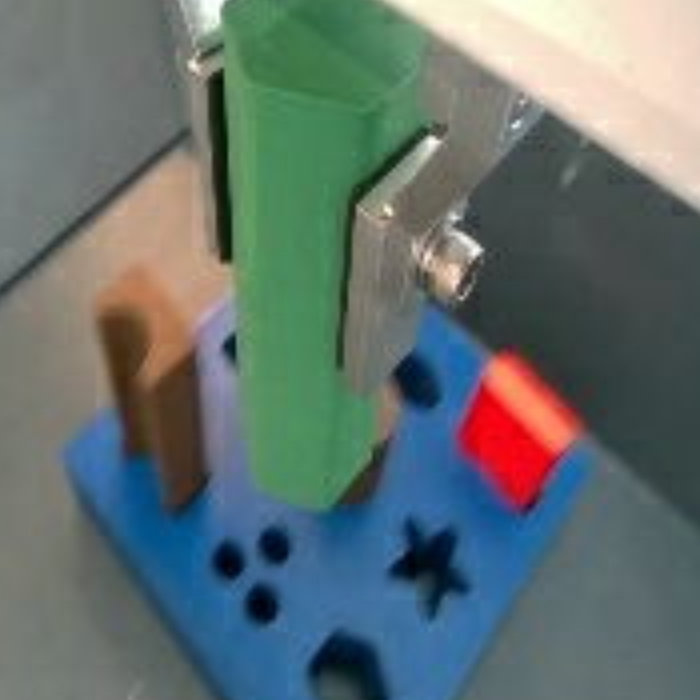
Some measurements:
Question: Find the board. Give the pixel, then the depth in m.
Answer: (382,658), 0.323 meters

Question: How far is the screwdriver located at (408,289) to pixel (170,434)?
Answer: I don't see the screwdriver anywhere in the frame.

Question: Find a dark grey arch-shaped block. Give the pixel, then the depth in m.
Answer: I'd need a view that shows the dark grey arch-shaped block, and this one doesn't.

